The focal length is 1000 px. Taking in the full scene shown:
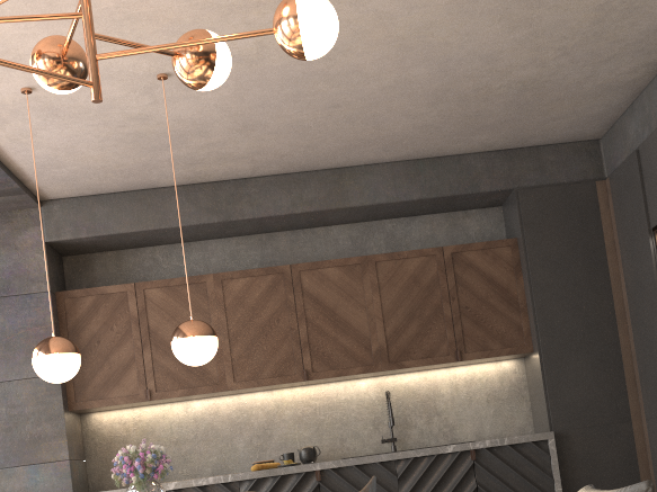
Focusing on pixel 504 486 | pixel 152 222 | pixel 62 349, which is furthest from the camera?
pixel 152 222

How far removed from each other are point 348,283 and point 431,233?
869 millimetres

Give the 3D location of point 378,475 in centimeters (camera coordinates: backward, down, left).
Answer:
(-682, 160, -34)

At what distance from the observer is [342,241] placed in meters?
7.77

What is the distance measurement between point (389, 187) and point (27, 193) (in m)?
2.51

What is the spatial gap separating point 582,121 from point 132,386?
3678 millimetres

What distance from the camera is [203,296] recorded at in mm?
7302

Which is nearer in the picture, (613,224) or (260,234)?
(613,224)

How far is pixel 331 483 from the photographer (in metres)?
6.80

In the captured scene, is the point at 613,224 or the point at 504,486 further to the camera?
the point at 613,224

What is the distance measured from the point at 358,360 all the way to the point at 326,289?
574mm

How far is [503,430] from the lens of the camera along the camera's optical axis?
7455 millimetres

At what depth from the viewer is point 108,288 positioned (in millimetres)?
7297

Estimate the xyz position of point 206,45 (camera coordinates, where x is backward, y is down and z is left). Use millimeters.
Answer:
(-3277, -620, 379)

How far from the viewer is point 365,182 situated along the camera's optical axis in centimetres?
736

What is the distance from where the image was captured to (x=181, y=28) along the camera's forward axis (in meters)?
4.96

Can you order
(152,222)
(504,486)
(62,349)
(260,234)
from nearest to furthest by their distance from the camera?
(62,349), (504,486), (152,222), (260,234)

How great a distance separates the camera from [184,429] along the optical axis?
24.3ft

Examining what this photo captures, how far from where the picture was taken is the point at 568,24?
5425 mm

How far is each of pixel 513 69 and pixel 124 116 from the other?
226 centimetres

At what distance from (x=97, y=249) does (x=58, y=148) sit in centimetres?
145

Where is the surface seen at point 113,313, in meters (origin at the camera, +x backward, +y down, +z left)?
(-7.26, 0.49, 1.55)

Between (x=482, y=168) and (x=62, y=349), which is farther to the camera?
(x=482, y=168)
